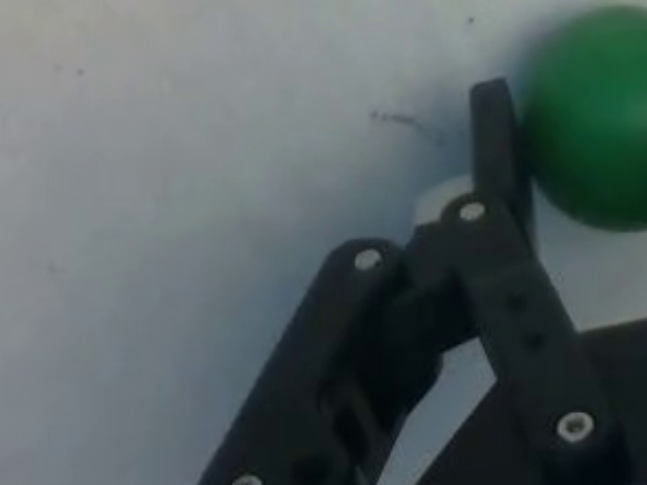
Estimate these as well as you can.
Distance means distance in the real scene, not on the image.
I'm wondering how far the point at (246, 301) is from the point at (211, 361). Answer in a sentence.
The distance is about 0.018 m.
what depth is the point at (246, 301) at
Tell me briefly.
Around 0.304 m.
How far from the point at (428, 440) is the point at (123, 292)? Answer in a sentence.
I'd say 0.088 m.
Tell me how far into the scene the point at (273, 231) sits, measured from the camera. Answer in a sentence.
Its depth is about 0.294 m.
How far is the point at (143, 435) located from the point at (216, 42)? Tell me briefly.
0.102 m
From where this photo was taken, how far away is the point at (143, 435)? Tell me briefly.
Estimated at 0.321 m.
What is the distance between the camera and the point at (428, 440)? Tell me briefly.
Looks like 0.336 m.
